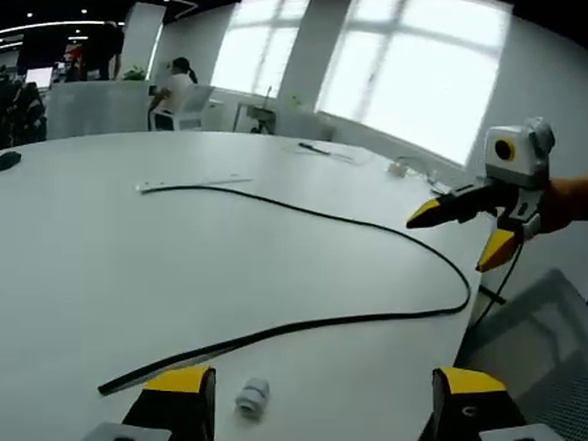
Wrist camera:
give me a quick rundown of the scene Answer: A long black cable lies in a big curve across a white table, with a small pale ribbed fitting near the front. Yellow-tipped gripper fingers show at the bottom edge and another yellow-tipped gripper reaches in from the right. Behind the table there are people, an office area and bright windows.
Relative to the camera, is the spot at (353, 29) farther off than the spot at (278, 152)? Return JSON. Answer: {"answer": true}
What's the camera's distance to the gland at (250, 394)? Report lengths in millimetres. Return JSON. Answer: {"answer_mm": 183}
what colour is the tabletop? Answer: The tabletop is white.
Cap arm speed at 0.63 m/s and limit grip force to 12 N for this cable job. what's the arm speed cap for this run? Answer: The arm speed is capped at 0.63 m/s.
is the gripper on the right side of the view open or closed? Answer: Open, jaws apart
